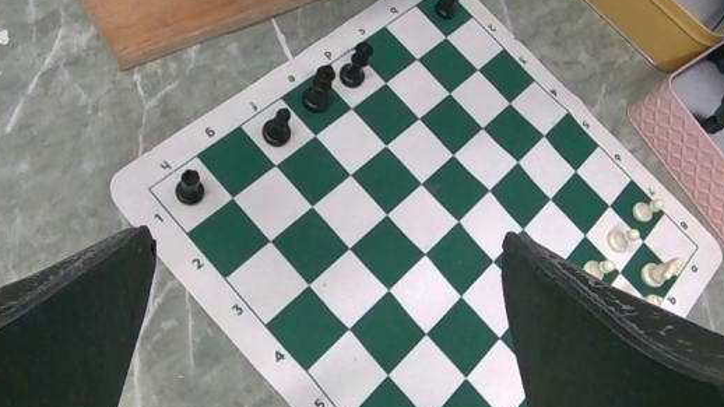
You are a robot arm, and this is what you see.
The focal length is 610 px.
Q1. If you cut the photo vertically between the black chessmen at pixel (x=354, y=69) and the black pawn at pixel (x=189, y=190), would the black pawn be on the left-hand piece?
(A) no (B) yes
A1. (B)

Q2. Say someone nudges the black pawn straight toward the middle of the picture. Would it slide right or left?
(A) right (B) left
A2. (A)

